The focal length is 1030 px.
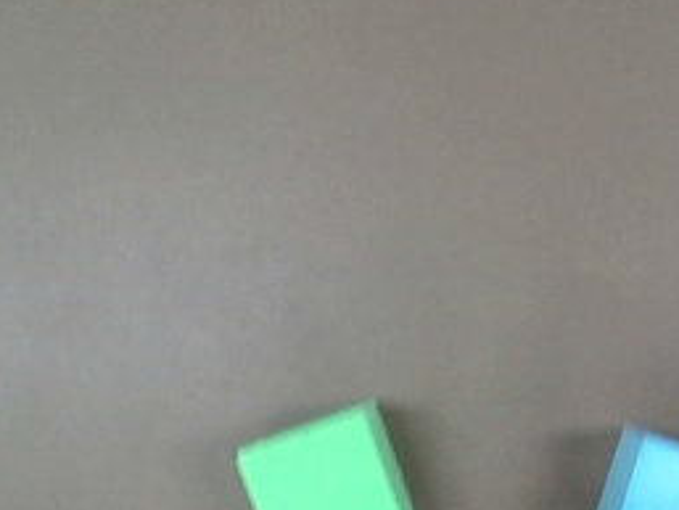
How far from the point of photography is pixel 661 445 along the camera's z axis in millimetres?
436

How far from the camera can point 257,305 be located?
52.3 cm

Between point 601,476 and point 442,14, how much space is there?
9.68 inches

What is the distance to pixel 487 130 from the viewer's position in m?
0.516

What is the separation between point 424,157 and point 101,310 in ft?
0.592

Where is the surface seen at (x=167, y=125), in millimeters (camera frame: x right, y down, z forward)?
(-86, -65, 536)

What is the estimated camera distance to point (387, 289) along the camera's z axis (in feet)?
1.691

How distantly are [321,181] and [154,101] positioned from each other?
9.4cm

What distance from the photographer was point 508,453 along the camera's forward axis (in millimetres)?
501

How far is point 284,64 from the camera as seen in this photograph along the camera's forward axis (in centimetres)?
53.1

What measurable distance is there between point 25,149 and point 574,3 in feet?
0.947

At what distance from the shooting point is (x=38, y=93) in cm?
54.5

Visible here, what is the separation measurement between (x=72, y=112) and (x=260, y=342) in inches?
5.98

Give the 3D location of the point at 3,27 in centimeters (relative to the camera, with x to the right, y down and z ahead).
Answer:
(-17.0, -11.5, 55.0)

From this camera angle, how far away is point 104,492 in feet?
1.720

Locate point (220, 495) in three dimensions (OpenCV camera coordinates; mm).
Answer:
(-59, 121, 517)

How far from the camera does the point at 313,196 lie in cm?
52.4

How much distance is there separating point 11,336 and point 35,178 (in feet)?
0.267
